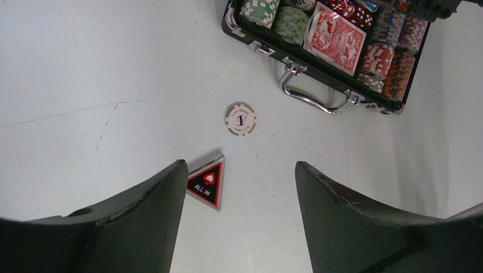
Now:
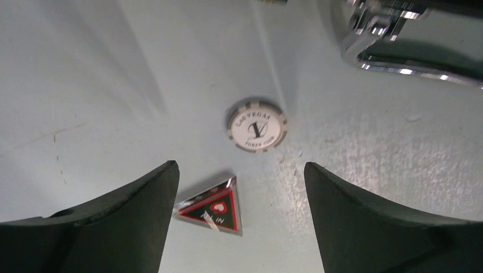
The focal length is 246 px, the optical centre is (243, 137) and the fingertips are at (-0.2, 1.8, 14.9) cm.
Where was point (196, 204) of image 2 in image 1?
[195, 174]
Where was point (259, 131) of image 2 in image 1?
[242, 121]
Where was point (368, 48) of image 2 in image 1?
[288, 87]
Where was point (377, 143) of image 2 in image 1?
[295, 140]
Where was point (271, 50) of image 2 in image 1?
[251, 81]
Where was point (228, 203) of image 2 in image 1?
[216, 175]
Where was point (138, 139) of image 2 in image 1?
[172, 116]
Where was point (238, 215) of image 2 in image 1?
[220, 189]
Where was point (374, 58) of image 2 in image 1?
[291, 91]
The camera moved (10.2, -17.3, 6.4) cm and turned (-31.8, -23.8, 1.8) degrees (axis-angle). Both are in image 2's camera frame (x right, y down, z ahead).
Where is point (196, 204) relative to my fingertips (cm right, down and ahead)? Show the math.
Match in image 1: (195, 174)
Lens distortion: small
Corrected for the turn = (195, 174) rotated by (31.8, 23.8, -1.8) degrees = (301, 29)
Parallax in y = 29 - 204 = -175 px
Pixels from centre = 29 - 137 = -108 px
Depth = (focal length · move down - pixels from centre · move ahead) / parallax = (246 · (-17.3) - (-108) · 6.4) / (-175) = (-4255.8 - (-691.2)) / (-175) = -3564.6 / (-175) = 20.4 cm
Right of the camera = (x - centre x) · depth / focal length = (196 - 243) · 20.4 / 246 = -3.9 cm
Down from the camera = (y - centre y) · depth / focal length = (204 - 137) · 20.4 / 246 = 5.6 cm
From the fingertips = (right, down, depth) - fingertips = (-3.9, 5.6, 20.4) - (-0.2, 1.8, 14.9) = (-3.7, 3.8, 5.5) cm
Between the fingers? no
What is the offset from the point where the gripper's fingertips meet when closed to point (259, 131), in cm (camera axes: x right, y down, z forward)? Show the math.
Match in image 1: (242, 121)
Lens distortion: small
Corrected for the turn = (242, 121) rotated by (31.8, 23.8, -1.8) degrees = (364, -54)
Parallax in y = -54 - 131 = -185 px
Pixels from centre = -54 - 137 = -191 px
Depth = (focal length · move down - pixels from centre · move ahead) / parallax = (246 · (-17.3) - (-191) · 6.4) / (-185) = (-4255.8 - (-1222.4)) / (-185) = -3033.4 / (-185) = 16.4 cm
Right of the camera = (x - centre x) · depth / focal length = (259 - 243) · 16.4 / 246 = 1.1 cm
Down from the camera = (y - centre y) · depth / focal length = (131 - 137) · 16.4 / 246 = -0.4 cm
From the fingertips = (right, down, depth) - fingertips = (1.1, -0.4, 16.4) - (-0.2, 1.8, 14.9) = (1.3, -2.2, 1.5) cm
Between the fingers? no
